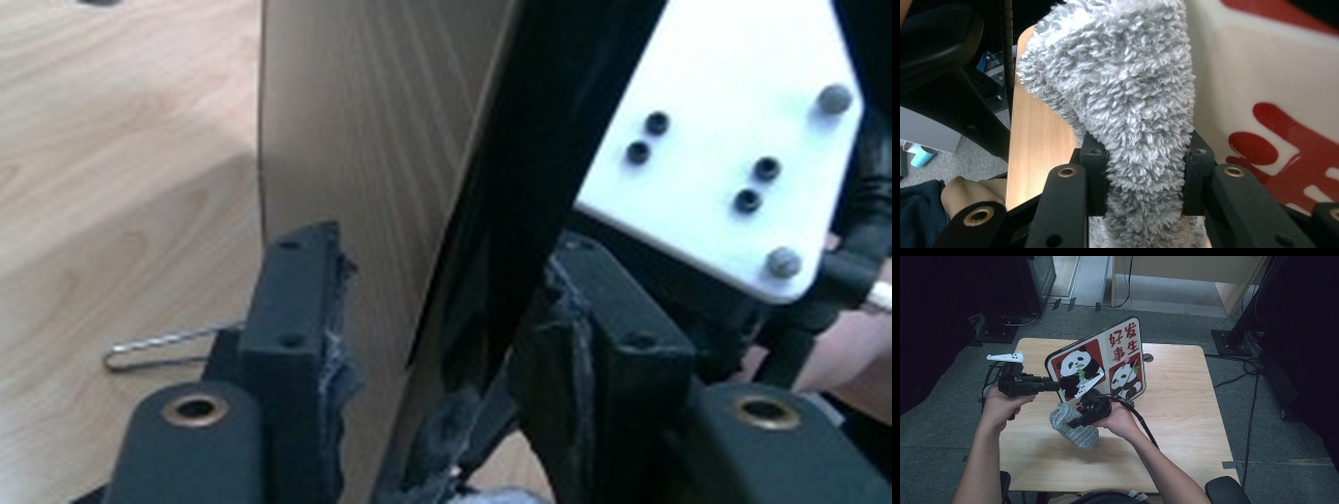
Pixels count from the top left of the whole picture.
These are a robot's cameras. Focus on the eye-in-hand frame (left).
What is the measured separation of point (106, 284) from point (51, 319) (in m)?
0.031

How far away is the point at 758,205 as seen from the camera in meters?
0.143

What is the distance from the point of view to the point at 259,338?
78mm

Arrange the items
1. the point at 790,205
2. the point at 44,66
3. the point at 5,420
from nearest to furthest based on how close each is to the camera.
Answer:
the point at 790,205 → the point at 5,420 → the point at 44,66

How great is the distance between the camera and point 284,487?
3.10 inches

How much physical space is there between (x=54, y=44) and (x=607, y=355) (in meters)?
0.420

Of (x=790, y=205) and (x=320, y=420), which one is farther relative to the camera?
(x=790, y=205)

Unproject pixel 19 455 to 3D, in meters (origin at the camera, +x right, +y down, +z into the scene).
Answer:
(-0.151, 0.073, 0.256)

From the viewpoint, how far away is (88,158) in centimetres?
36.6

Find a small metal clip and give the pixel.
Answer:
(165, 345)

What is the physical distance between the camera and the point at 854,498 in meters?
0.065

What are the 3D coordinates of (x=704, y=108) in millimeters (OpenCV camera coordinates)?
(47, -26, 151)

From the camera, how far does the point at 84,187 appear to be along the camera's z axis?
35.2cm

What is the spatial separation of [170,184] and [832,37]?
0.315m

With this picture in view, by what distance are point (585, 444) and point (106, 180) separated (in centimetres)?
33.6

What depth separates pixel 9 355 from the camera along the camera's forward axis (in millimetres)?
278

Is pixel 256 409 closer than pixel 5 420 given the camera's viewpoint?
Yes

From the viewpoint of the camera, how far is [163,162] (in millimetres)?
390
